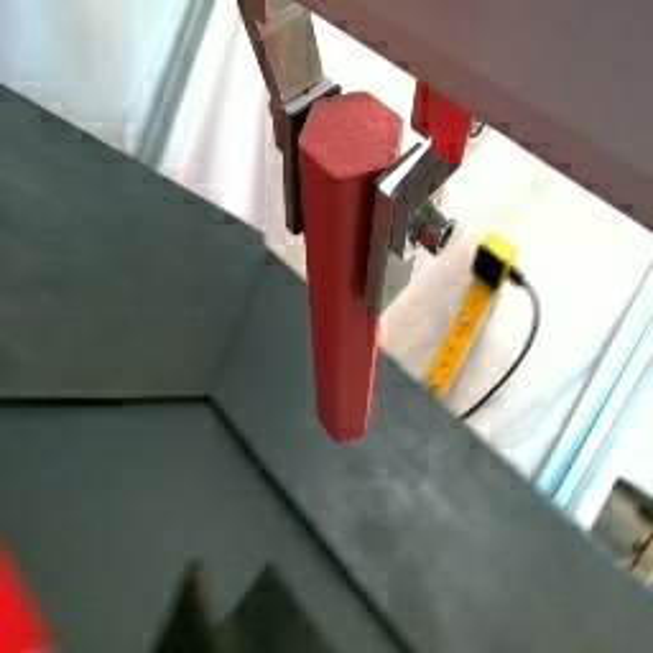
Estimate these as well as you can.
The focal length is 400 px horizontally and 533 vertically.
What's the depth of the spot at pixel column 562, row 478 in this frame? No need to be exact.
49 centimeters
I want to know how far the spot at pixel column 562, row 478 is from the spot at pixel column 475, row 330. No need to be exact.
17 centimeters
Report the depth value at the spot at pixel column 154, row 621. No need to be exact.
26 centimeters
If you measured straight from the spot at pixel column 167, row 478 to the spot at pixel column 386, row 552 with a ruler, what would you get? No need to be exact.
23 centimeters
The spot at pixel column 585, row 307: less than 100 centimeters from camera?
Yep
Work out how far the spot at pixel column 386, row 552 is from the camera's viewpoint. No need to be exact.
41 centimeters
